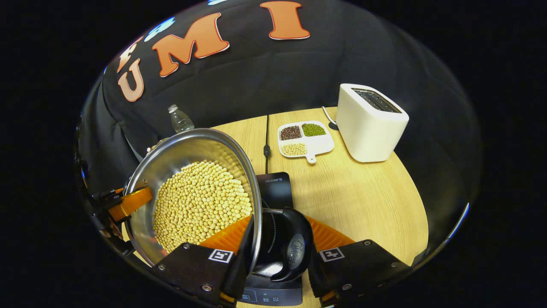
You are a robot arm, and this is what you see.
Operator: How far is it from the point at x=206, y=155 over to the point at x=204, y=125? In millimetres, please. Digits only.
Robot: 440
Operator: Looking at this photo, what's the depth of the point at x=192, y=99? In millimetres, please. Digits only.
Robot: 438
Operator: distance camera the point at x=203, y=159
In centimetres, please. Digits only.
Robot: 19.9
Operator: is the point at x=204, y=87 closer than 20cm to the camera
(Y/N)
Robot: N
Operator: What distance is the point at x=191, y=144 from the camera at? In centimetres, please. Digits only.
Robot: 17.6
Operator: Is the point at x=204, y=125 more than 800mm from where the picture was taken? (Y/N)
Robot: N
